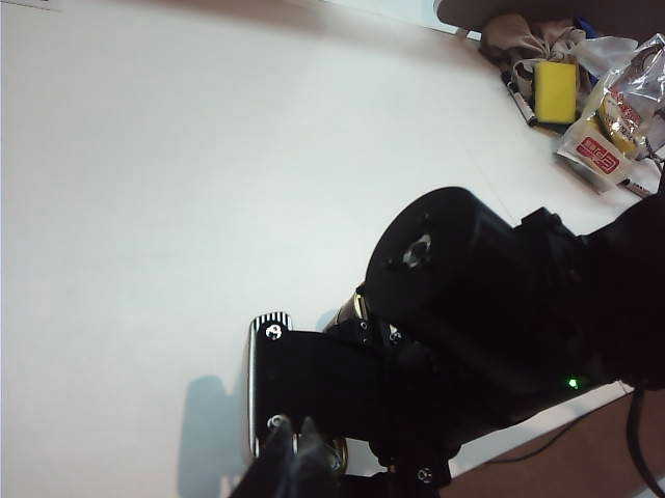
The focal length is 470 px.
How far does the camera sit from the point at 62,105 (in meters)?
0.424

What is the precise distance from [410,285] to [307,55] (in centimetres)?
56.3

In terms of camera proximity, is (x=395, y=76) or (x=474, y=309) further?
(x=395, y=76)

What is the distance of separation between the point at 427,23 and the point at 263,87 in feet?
1.622

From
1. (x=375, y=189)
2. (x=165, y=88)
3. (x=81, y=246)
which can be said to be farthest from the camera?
(x=375, y=189)

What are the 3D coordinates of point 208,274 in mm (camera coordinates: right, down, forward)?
(-110, 20, 390)

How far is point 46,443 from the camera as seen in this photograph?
0.912 ft

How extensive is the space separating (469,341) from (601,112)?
29.64 inches

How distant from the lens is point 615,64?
32.58 inches

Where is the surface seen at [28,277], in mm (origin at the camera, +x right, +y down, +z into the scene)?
(-216, 19, 328)

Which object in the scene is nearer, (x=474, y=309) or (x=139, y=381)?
(x=474, y=309)

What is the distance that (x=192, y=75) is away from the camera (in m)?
0.525

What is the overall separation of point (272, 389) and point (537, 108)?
2.644ft

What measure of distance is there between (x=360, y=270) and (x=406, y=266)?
28.7 centimetres

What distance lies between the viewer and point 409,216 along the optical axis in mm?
201

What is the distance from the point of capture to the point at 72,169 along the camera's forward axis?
39.1cm

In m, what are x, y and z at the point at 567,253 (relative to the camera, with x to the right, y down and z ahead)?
(0.086, 0.001, 0.179)

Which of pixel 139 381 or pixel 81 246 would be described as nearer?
pixel 139 381

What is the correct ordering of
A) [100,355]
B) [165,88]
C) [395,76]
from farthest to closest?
[395,76] > [165,88] > [100,355]

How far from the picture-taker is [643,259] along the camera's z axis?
0.169 m

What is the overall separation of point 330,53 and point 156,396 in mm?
544

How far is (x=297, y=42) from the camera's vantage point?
665mm

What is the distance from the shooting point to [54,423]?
28.6 centimetres
